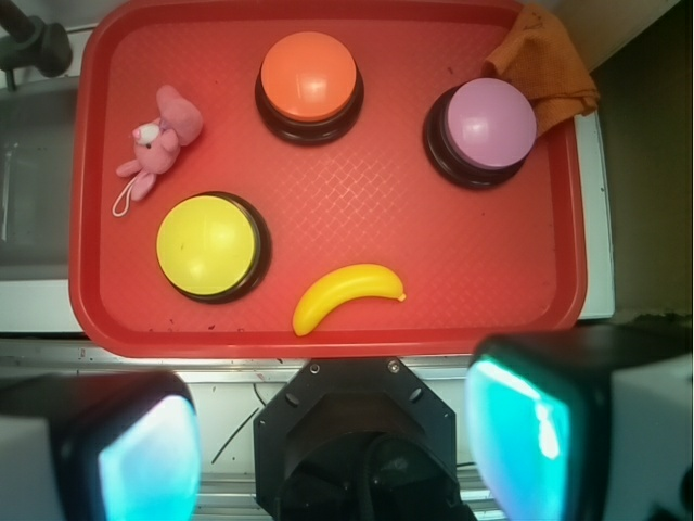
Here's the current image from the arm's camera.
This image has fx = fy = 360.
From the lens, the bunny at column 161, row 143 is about 270 millimetres away.
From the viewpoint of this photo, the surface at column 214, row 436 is 282 millimetres away.
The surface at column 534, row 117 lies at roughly 274 millimetres from the camera.
